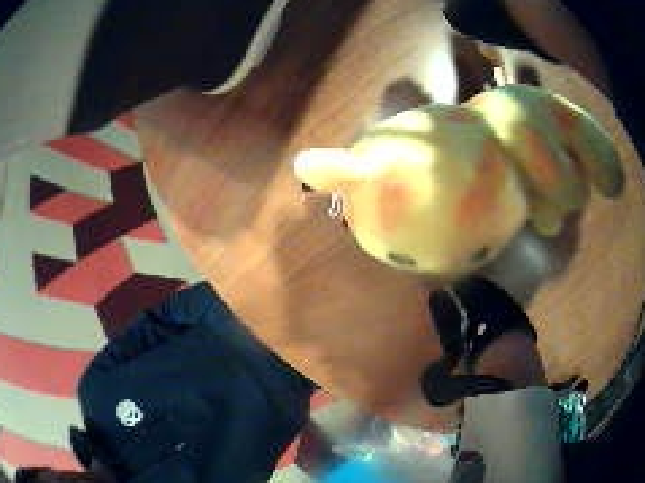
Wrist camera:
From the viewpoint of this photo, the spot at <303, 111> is 92 mm away.
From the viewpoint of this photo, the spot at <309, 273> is 127 mm away.
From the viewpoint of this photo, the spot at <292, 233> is 120 mm away.
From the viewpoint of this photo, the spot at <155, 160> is 139 mm away.
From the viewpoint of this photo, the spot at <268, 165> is 108 mm away.
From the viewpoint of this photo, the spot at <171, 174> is 137 mm away.
